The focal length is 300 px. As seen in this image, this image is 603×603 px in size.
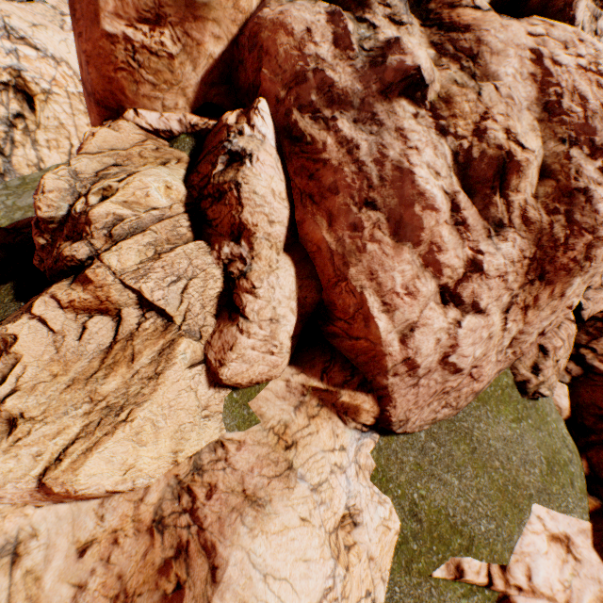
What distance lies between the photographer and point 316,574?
426 centimetres

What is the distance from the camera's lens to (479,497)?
6266 millimetres

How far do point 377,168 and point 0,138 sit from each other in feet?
65.3

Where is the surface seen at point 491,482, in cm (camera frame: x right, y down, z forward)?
(401, 383, 637)

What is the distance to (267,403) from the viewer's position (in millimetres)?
6074

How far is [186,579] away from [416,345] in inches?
191

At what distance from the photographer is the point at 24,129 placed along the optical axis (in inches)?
622

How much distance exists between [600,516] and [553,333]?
4098 millimetres

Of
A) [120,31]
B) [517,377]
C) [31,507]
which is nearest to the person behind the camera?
[31,507]

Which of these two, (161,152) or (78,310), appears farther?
(161,152)

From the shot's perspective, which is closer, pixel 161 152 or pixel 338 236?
pixel 338 236

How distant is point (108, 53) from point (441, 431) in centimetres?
1020

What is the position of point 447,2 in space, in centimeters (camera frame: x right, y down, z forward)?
(274, -562, 567)

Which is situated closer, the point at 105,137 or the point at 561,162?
the point at 561,162

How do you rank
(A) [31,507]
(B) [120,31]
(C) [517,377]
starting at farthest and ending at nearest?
1. (C) [517,377]
2. (B) [120,31]
3. (A) [31,507]

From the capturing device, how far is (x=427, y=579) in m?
5.86

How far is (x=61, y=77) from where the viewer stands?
16297 millimetres

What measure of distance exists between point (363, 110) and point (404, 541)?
8250 millimetres

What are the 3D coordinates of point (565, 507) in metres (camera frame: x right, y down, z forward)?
(5.81, 4.52, 6.62)

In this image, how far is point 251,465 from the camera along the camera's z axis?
5.38m

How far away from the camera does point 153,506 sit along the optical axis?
197 inches

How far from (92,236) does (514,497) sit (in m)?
9.83

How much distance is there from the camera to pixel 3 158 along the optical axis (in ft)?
50.9
